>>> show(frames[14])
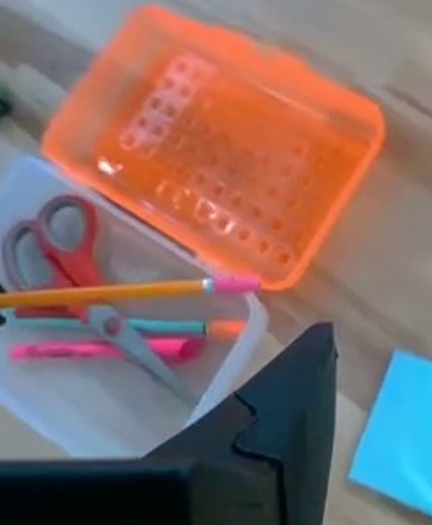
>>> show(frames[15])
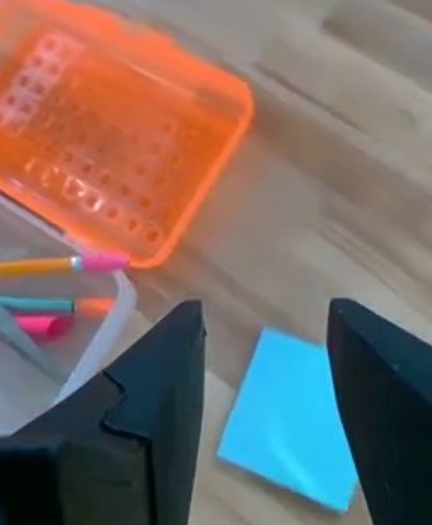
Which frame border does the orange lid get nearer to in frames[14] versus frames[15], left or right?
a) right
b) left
a
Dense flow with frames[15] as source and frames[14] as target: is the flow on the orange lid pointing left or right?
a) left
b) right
b
